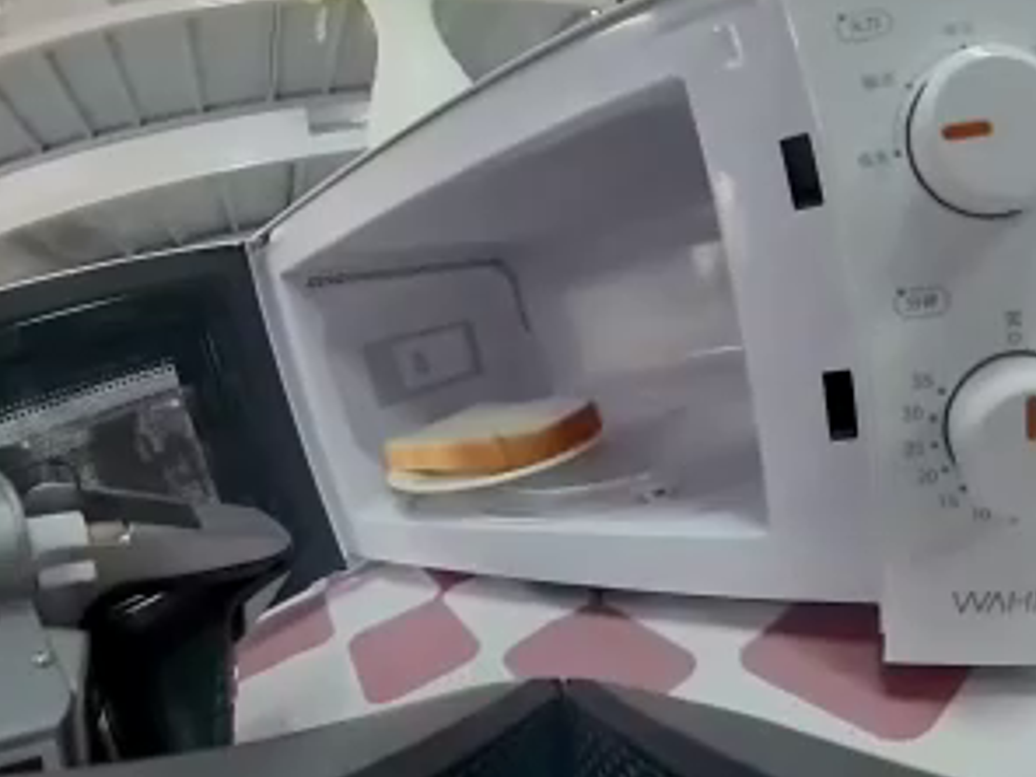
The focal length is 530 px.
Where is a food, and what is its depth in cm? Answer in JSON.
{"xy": [498, 435], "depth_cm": 31.4}
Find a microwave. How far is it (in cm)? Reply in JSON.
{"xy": [810, 211], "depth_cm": 15.5}
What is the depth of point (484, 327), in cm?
51.0
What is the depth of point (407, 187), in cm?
23.7
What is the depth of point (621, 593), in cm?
27.7
